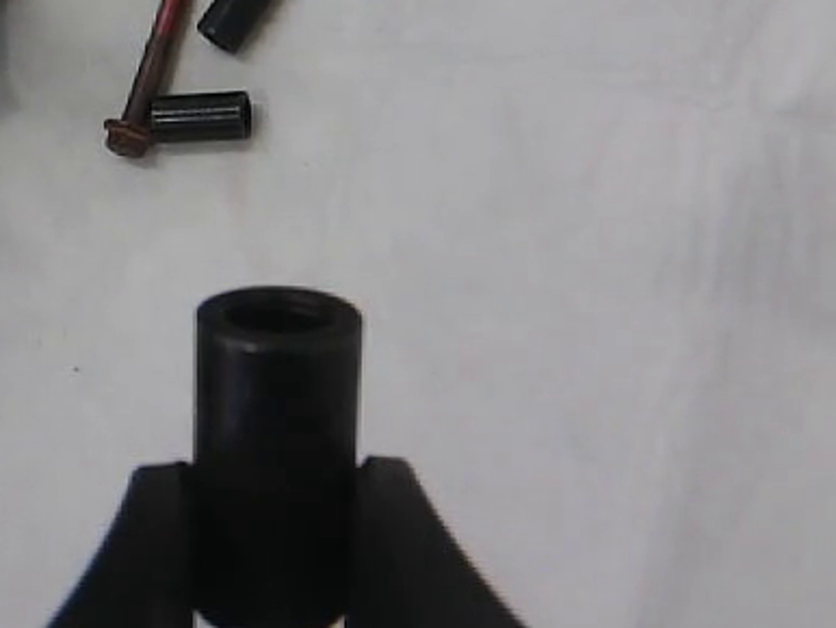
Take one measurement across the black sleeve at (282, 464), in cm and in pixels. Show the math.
Actual span ≈ 1.7 cm
Edges: (193, 462), (356, 466)
Apparent span = √((356 - 193)² + (466 - 462)²) = 163 px
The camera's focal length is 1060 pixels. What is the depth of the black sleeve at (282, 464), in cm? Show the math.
Depth = focal length × actual span / apparent span = 1060 × 1.7 / 163 = 11.1 cm
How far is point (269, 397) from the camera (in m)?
0.107
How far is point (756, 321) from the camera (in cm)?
34.4
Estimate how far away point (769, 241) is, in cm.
34.8
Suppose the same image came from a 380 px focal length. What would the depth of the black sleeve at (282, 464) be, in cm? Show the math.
Depth = focal length × actual span / apparent span = 380 × 1.7 / 163 = 4.0 cm
